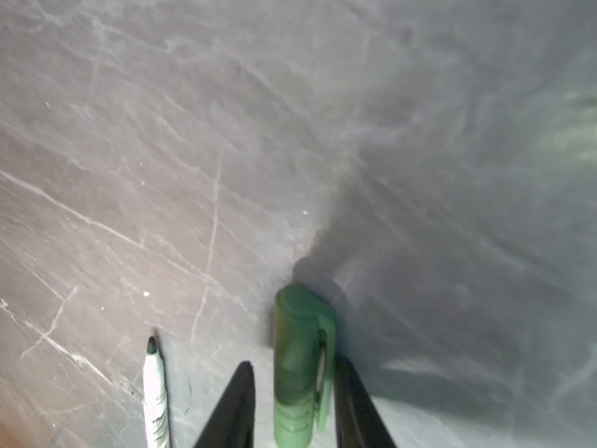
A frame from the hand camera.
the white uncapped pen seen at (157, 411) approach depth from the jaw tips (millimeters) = 25
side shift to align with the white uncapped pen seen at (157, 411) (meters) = left by 0.064
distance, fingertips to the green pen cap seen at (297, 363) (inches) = 0.4
